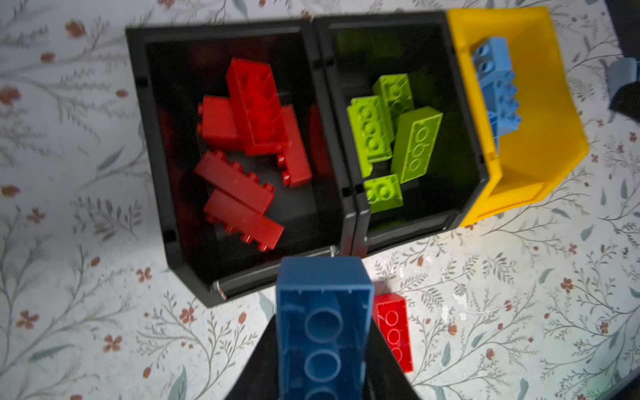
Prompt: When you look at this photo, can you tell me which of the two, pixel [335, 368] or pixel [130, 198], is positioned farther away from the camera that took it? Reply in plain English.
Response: Probably pixel [130, 198].

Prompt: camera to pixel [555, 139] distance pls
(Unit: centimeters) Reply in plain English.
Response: It's about 21.9 centimeters away.

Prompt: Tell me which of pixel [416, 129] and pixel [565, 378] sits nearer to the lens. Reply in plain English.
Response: The closer one is pixel [416, 129].

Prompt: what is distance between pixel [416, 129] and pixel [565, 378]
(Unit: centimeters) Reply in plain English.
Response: Just about 35.1 centimeters.

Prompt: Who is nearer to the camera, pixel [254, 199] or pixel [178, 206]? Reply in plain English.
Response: That's pixel [178, 206].

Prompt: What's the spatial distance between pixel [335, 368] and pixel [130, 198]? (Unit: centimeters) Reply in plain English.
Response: 21.7 centimeters or so.

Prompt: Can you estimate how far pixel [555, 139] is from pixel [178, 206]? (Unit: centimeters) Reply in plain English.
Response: I get 33.3 centimeters.

